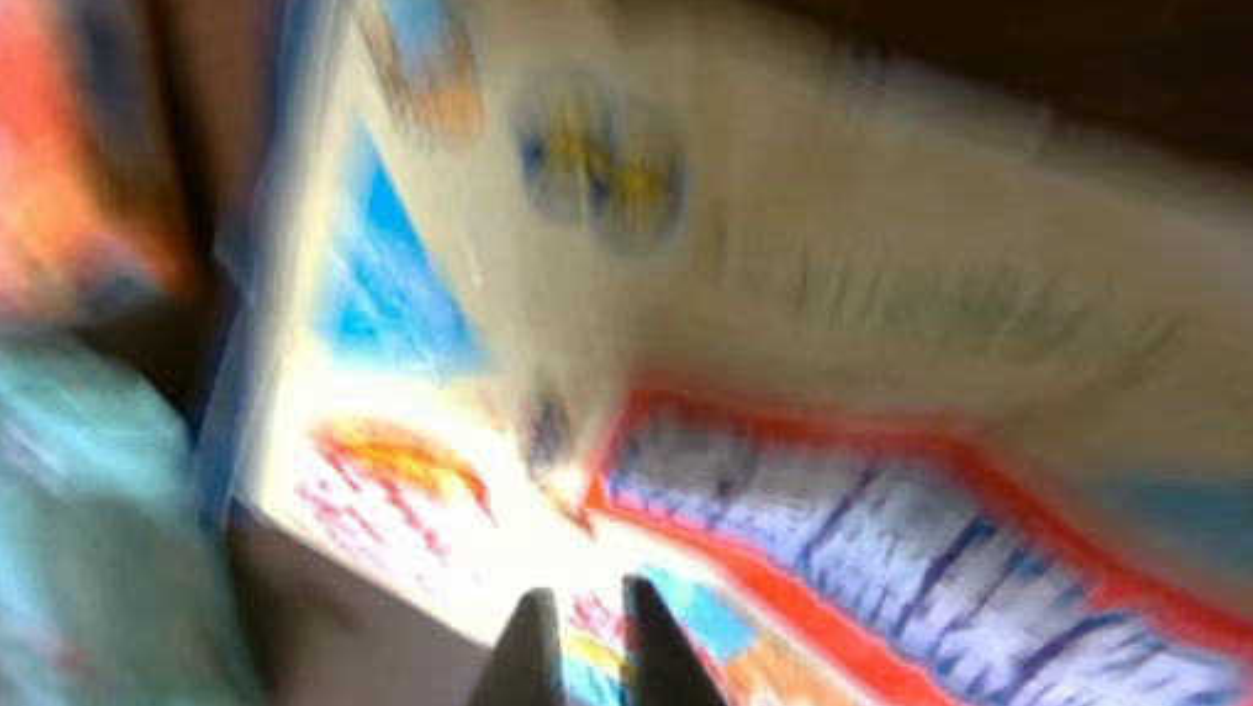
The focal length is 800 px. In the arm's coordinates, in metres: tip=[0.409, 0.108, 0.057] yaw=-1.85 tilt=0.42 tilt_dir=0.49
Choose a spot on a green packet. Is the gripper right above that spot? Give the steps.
Green packet: at (90, 610)
Spot straight below the gripper: (658, 502)
Offset right in the picture: about -0.107 m
Offset up in the picture: about -0.025 m
Picture right, in the arm's axes = (cos(yaw), sin(yaw)) = (cos(-1.85), sin(-1.85)) = (-0.276, -0.961)
Picture up, in the arm's axes = (-sin(yaw), cos(yaw)) = (0.961, -0.276)
Move = offset right * picture right + offset up * picture up = -0.107 * (-0.276, -0.961) + (-0.025) * (0.961, -0.276) = (0.006, 0.110) m
New position = tip + move = (0.409, 0.108) + (0.006, 0.110) = (0.415, 0.218) m
Distance to move = sqrt(0.006^2 + 0.110^2) = 0.110 m
Lined up (within 0.02 m)? 0.110 >= 0.02, so no
